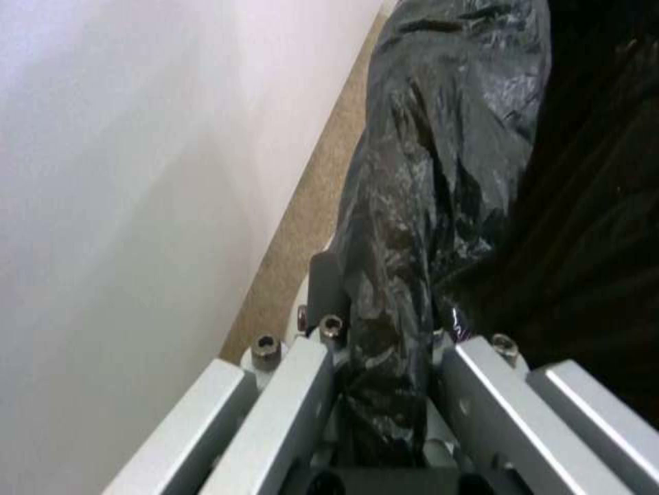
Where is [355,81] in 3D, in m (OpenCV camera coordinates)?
(0.063, -0.296, 0.791)

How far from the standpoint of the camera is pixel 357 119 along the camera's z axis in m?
0.72

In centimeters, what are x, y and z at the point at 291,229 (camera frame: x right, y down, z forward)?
(-6.1, -2.3, 54.5)

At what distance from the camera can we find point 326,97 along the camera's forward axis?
0.62 meters

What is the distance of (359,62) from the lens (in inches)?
32.62

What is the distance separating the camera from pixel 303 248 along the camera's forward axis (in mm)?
534

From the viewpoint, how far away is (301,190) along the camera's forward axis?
59.0 cm

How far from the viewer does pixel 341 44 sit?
0.63 meters

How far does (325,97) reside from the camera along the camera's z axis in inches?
24.40

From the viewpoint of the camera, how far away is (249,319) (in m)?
0.46

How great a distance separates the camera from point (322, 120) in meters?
0.64

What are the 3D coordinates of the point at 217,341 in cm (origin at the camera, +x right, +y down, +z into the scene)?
(-14.4, 8.9, 43.1)
